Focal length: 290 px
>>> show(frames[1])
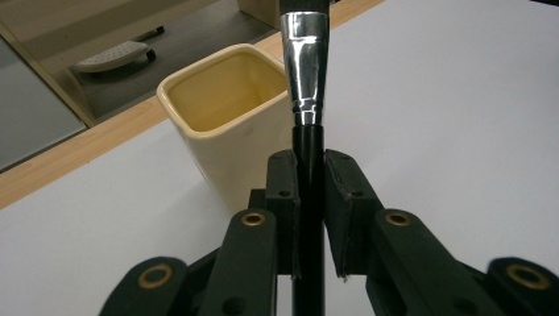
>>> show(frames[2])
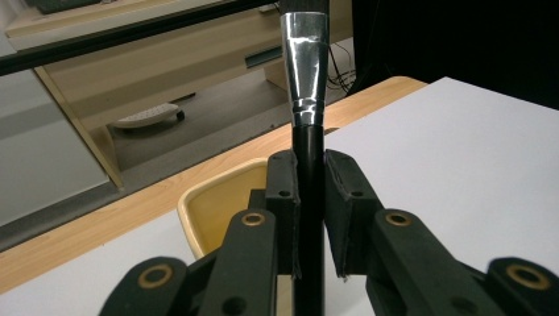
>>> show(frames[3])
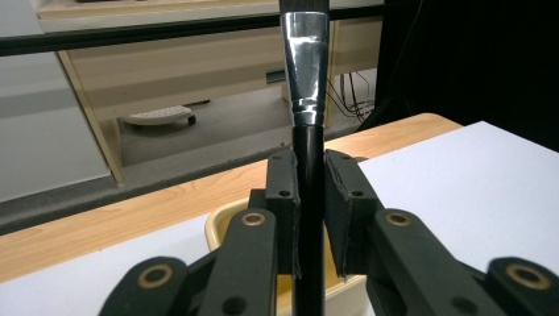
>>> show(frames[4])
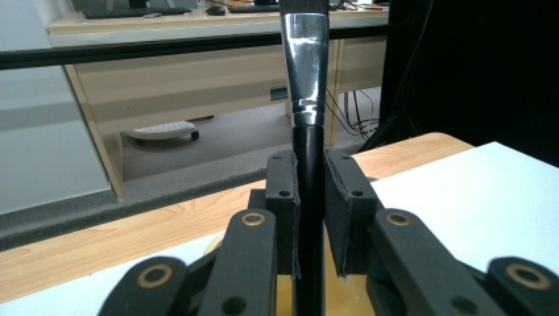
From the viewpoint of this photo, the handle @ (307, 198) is 0.092 m away.
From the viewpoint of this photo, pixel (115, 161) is 1.394 m away.
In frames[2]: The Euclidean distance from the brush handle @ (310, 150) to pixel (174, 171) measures 1.481 m.
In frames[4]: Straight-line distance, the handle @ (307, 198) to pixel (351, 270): 0.025 m.
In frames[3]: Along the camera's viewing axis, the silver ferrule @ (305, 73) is 0.092 m out.
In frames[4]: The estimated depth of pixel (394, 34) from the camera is 1.209 m.
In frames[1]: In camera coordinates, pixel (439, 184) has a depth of 0.239 m.
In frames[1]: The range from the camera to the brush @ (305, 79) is 0.092 m.
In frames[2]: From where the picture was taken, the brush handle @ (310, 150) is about 0.090 m away.
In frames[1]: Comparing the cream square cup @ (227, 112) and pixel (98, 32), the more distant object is pixel (98, 32).
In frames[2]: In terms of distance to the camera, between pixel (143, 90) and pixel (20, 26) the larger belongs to pixel (143, 90).
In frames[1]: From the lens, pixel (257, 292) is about 0.048 m away.
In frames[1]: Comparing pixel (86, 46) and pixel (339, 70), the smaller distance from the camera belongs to pixel (339, 70).
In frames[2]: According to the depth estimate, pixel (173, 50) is 1.257 m from the camera.
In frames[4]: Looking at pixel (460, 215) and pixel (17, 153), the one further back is pixel (17, 153).
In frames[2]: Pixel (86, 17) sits 1.031 m from the camera.
